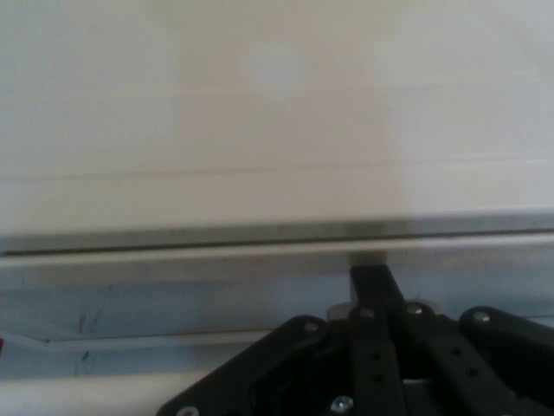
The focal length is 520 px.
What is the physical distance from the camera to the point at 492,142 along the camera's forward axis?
6.88 inches

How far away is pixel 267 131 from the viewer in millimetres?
179

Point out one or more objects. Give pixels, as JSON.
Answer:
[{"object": "black linkage", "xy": [382, 365]}]

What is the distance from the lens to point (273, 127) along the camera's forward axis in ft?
0.588

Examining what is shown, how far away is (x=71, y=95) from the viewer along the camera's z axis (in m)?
0.190

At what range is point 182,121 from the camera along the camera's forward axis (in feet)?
0.604

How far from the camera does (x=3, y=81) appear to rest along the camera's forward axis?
7.65 inches

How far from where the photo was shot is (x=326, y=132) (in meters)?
0.179
